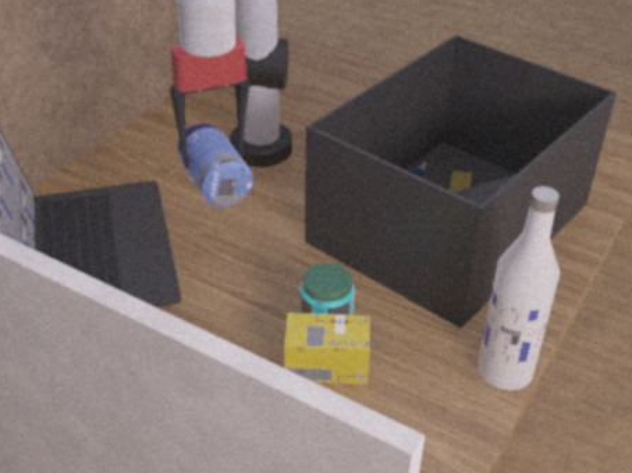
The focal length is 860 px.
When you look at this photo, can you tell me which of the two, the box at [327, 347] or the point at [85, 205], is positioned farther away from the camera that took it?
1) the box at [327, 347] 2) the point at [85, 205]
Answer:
2
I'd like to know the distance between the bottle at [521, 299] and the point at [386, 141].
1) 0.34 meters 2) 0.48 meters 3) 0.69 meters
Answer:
2
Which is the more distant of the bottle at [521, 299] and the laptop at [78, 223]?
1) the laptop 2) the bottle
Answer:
1
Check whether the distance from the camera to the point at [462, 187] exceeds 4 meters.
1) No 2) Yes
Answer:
1
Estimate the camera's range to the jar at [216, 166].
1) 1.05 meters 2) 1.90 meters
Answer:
1
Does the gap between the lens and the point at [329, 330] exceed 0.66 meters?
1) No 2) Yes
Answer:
2
